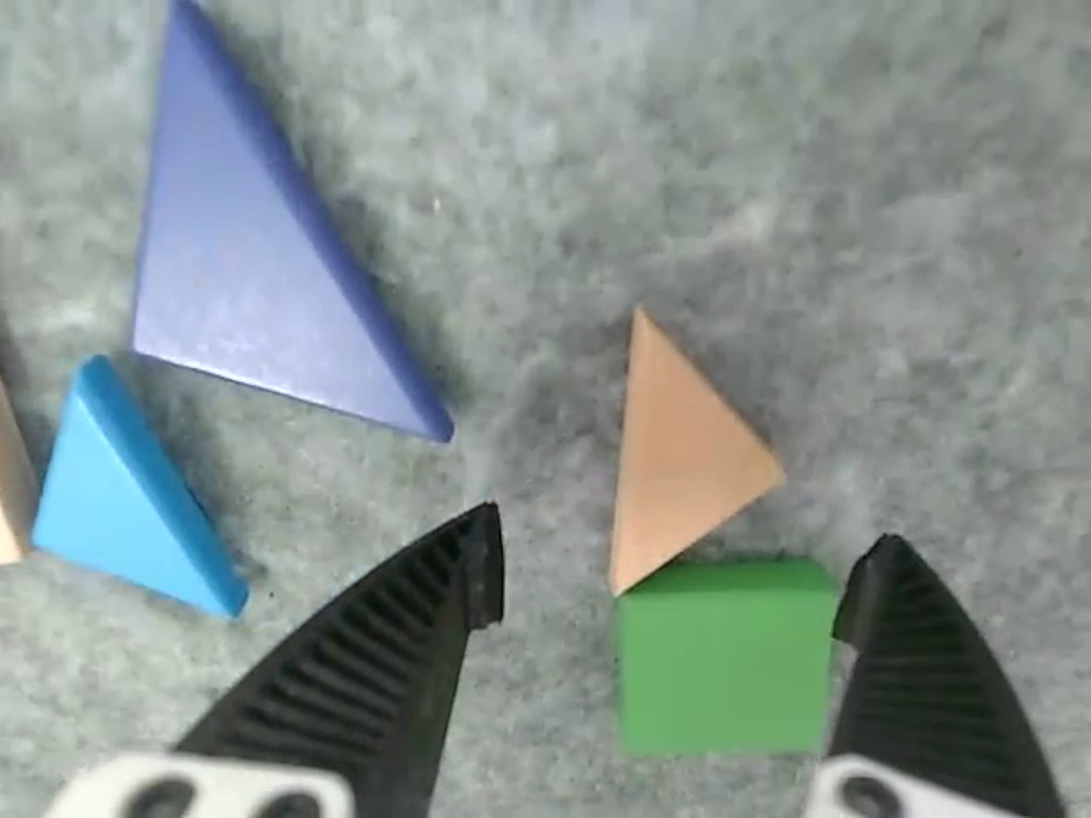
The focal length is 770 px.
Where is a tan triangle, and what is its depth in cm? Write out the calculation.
Location: (681, 454)
Opposite edges: (621, 451), (781, 465)
Span in the image = sqrt((781 - 621)^2 + (465 - 451)^2) = 161 px
Physical span: about 2.4 cm
Distance = focal length * physical span / span in the image = 770 * 2.4 / 161 = 11.5 cm
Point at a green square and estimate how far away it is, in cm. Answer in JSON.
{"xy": [728, 655], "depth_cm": 13.0}
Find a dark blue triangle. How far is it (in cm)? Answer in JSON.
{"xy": [248, 275], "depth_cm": 10.9}
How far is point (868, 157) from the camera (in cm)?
10.6
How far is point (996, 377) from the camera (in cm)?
11.7
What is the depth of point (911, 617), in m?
0.096
